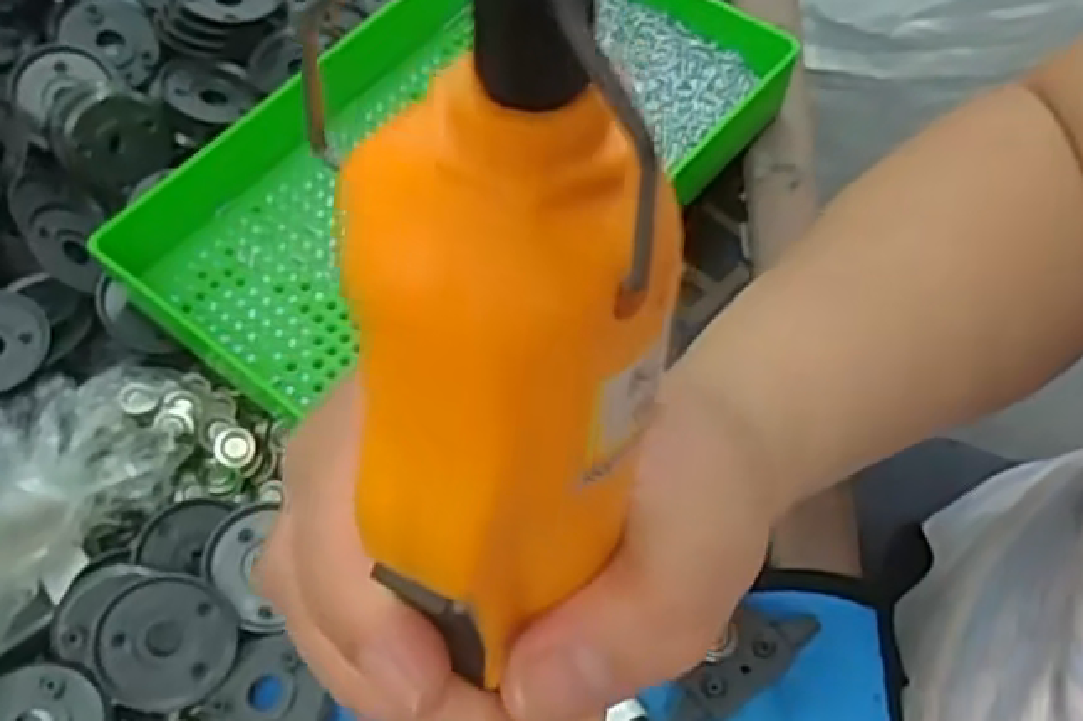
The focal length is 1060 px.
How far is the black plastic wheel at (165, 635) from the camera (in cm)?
33.5
